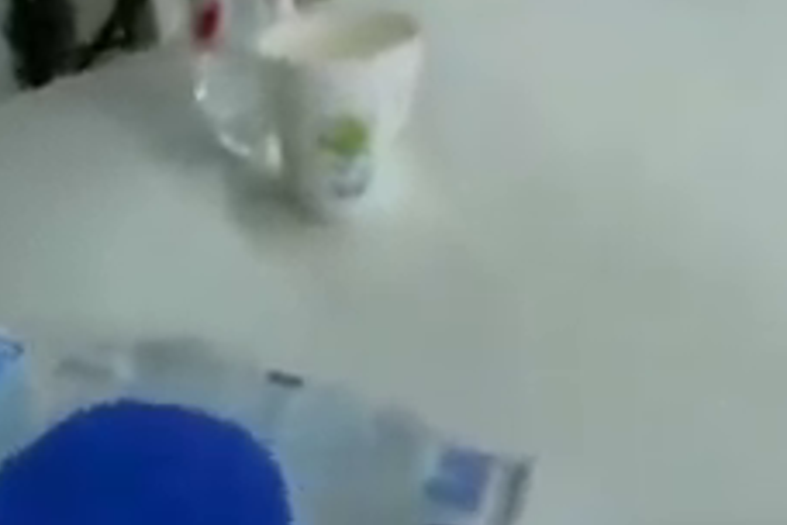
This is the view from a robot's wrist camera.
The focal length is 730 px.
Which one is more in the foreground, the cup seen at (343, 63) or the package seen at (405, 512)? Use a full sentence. Of the package seen at (405, 512) and the cup seen at (343, 63), the one nearer the lens is the package.
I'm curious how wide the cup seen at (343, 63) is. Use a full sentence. The width of the cup seen at (343, 63) is 2.4 inches.
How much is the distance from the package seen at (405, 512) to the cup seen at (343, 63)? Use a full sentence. The cup seen at (343, 63) lies at a distance from the package seen at (405, 512) of about 6.7 inches.
